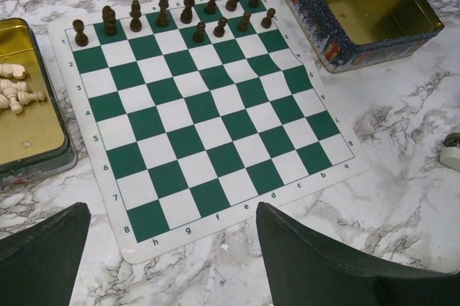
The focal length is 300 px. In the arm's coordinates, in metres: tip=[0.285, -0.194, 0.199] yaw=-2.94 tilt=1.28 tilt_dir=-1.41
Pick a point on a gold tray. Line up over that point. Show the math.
Gold tray: pixel (1, 139)
Going straight down, the gripper lands at: (154, 256)
Offset right in the picture ≈ -0.174 m
Offset up in the picture ≈ 0.123 m
Picture right, in the arm's axes = (cos(yaw), sin(yaw)) = (cos(-2.94), sin(-2.94)) = (-0.980, -0.200)
Picture up, in the arm's axes = (-sin(yaw), cos(yaw)) = (0.200, -0.980)
Move = offset right × picture right + offset up × picture up = -0.174 × (-0.980, -0.200) + 0.123 × (0.200, -0.980) = (0.195, -0.086) m
Goal = tip + move = (0.285, -0.194) + (0.195, -0.086) = (0.480, -0.280) m
Distance to move = √(0.195² + (-0.086)²) = 0.213 m
Lined up already (within 0.02 m)? 0.213 ≥ 0.02, so no
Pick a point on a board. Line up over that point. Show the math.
Board: pixel (217, 136)
Going straight down, the gripper lands at: (154, 256)
Offset right in the picture ≈ 0.072 m
Offset up in the picture ≈ 0.144 m
Picture right, in the arm's axes = (cos(yaw), sin(yaw)) = (cos(-2.94), sin(-2.94)) = (-0.980, -0.200)
Picture up, in the arm's axes = (-sin(yaw), cos(yaw)) = (0.200, -0.980)
Move = offset right × picture right + offset up × picture up = 0.072 × (-0.980, -0.200) + 0.144 × (0.200, -0.980) = (-0.042, -0.156) m
Goal = tip + move = (0.285, -0.194) + (-0.042, -0.156) = (0.243, -0.350) m
Distance to move = √((-0.042)² + (-0.156)²) = 0.162 m
Lined up already (within 0.02 m)? 0.162 ≥ 0.02, so no
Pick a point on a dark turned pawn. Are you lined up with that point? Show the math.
Dark turned pawn: pixel (266, 21)
Going straight down, the gripper lands at: (154, 256)
Offset right in the picture ≈ 0.153 m
Offset up in the picture ≈ 0.333 m
Picture right, in the arm's axes = (cos(yaw), sin(yaw)) = (cos(-2.94), sin(-2.94)) = (-0.980, -0.200)
Picture up, in the arm's axes = (-sin(yaw), cos(yaw)) = (0.200, -0.980)
Move = offset right × picture right + offset up × picture up = 0.153 × (-0.980, -0.200) + 0.333 × (0.200, -0.980) = (-0.083, -0.357) m
Goal = tip + move = (0.285, -0.194) + (-0.083, -0.357) = (0.202, -0.551) m
Distance to move = √((-0.083)² + (-0.357)²) = 0.367 m
Lined up (within 0.02 m)? 0.367 ≥ 0.02, so no
